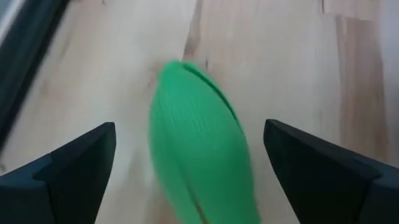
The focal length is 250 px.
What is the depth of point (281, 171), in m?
0.093
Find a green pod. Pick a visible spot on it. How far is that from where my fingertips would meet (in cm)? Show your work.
Where the fingertips would meet: at (189, 132), depth ≈ 11.0 cm
Green pod: at (203, 143), depth ≈ 11.0 cm
Ahead = object depth - fingertip depth = 11.0 - 11.0 = 0.0 cm
Right of the fingertips ≈ 0.7 cm
Down from the fingertips ≈ 0.6 cm
Total distance = sqrt(ahead^2 + right^2 + down^2) = sqrt(0.0^2 + 0.7^2 + 0.6^2) = 0.9 cm
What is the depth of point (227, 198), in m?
0.109
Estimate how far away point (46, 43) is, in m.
0.175
